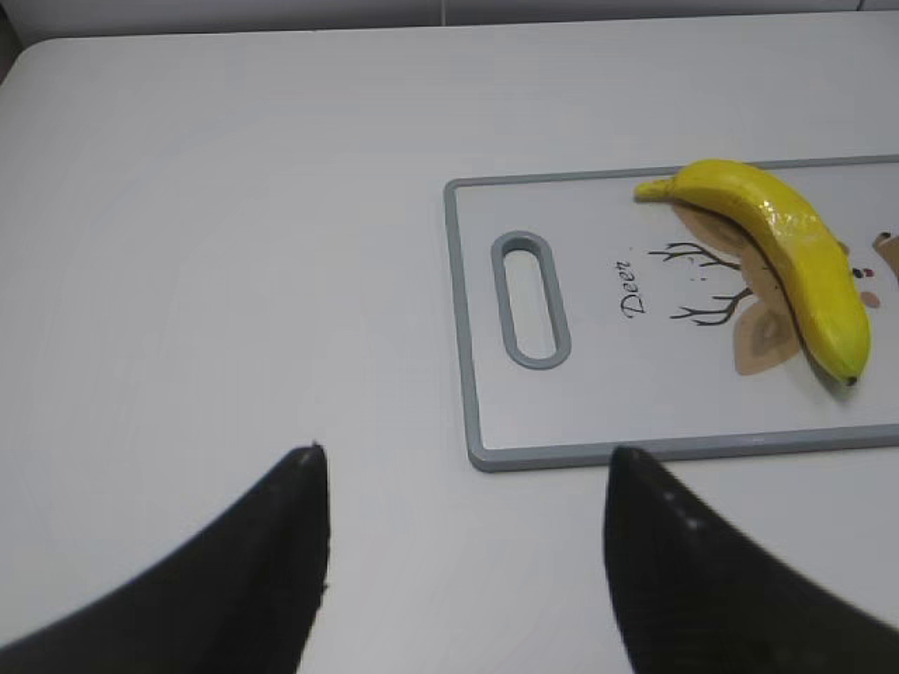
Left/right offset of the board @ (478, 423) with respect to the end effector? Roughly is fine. Right: 1 cm.
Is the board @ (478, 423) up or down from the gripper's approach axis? Down.
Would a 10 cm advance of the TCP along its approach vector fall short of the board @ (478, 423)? Yes.
